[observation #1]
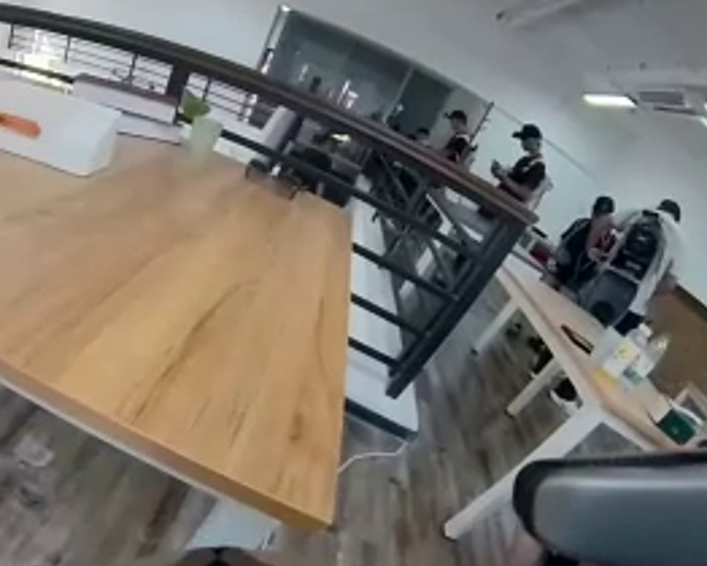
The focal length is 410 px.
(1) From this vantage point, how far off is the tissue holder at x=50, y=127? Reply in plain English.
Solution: Maybe 53cm.
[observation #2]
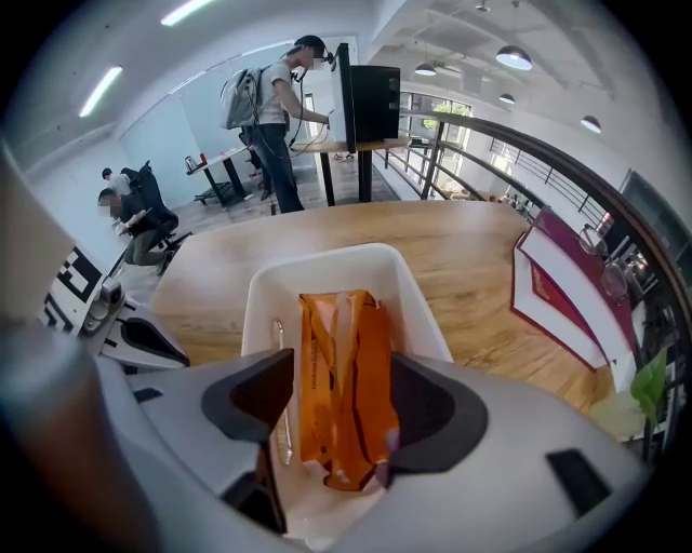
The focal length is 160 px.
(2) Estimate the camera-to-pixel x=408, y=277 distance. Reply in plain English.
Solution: Its depth is about 11cm.
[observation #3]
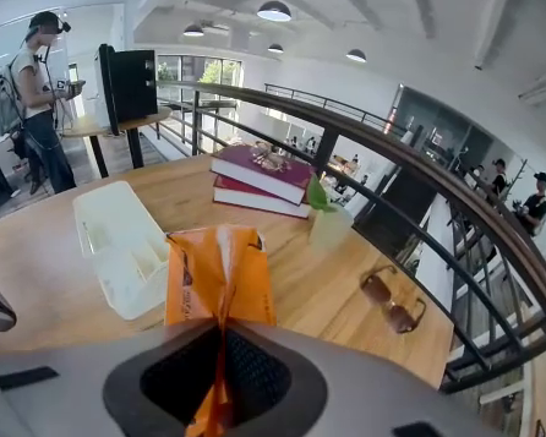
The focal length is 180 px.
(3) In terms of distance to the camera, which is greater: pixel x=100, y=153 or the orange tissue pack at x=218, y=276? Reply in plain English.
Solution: Pixel x=100, y=153 is farther.
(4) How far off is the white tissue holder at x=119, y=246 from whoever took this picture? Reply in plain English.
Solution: The camera is 20cm from the white tissue holder at x=119, y=246.
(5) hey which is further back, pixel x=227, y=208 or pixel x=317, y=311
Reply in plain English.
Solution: Pixel x=227, y=208, I'd say.
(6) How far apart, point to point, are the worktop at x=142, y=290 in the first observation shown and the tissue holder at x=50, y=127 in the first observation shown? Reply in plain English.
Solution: ~39cm
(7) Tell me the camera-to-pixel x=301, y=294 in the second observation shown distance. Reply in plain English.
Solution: Maybe 15cm.
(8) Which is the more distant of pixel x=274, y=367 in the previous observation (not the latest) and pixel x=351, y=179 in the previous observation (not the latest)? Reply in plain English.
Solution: Pixel x=351, y=179 in the previous observation (not the latest) is the farther one.
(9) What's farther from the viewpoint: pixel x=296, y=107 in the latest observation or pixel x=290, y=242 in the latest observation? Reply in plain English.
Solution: Pixel x=296, y=107 in the latest observation is more distant.
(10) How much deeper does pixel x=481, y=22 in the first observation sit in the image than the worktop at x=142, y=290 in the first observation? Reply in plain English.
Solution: Close to 550cm.
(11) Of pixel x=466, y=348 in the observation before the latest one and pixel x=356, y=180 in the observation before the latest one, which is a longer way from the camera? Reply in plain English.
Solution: Pixel x=356, y=180 in the observation before the latest one lies farther out.
